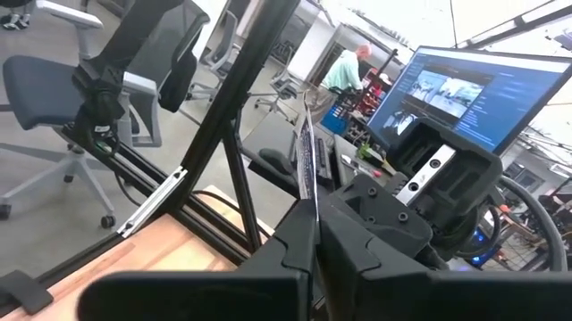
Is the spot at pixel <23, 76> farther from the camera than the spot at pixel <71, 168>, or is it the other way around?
spot at pixel <71, 168>

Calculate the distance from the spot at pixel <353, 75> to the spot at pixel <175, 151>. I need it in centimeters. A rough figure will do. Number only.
237

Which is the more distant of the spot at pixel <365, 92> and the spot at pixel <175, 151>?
spot at pixel <365, 92>

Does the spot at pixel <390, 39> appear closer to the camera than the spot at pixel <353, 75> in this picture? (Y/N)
N

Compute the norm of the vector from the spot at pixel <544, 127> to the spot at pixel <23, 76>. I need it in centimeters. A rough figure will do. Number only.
474

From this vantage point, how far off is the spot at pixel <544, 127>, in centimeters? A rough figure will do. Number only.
343

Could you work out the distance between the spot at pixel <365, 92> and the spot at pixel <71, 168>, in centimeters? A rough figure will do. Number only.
323

